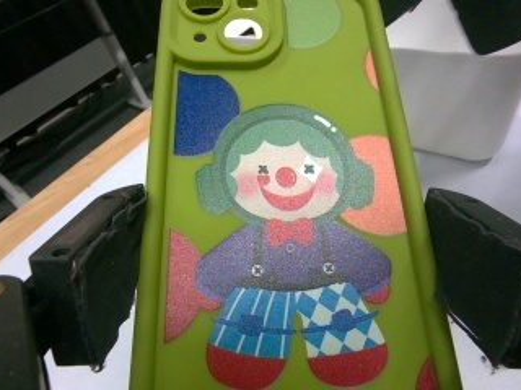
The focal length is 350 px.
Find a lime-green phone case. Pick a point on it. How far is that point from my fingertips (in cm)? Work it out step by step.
Where the fingertips would meet: pixel (280, 218), depth ≈ 11.4 cm
Lime-green phone case: pixel (287, 304), depth ≈ 8.1 cm
Ahead = object depth - fingertip depth = 8.1 - 11.4 = -3.3 cm
Right of the fingertips ≈ -0.1 cm
Down from the fingertips ≈ 1.8 cm
Straight-line distance = √(ahead² + right² + down²) = √((-3.3)² + (-0.1)² + 1.8²) = 3.8 cm
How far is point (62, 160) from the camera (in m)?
1.73
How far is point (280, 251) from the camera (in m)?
0.09
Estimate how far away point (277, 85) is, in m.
0.10
